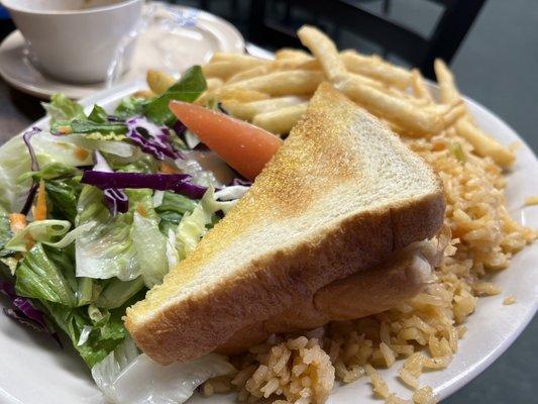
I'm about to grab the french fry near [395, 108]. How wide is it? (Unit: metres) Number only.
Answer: 0.009
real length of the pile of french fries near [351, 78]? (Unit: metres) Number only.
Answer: 0.155
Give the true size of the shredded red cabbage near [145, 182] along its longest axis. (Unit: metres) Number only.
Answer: 0.045
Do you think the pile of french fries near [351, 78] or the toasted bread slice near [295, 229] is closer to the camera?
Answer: toasted bread slice
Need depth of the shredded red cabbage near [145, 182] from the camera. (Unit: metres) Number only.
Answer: 0.331
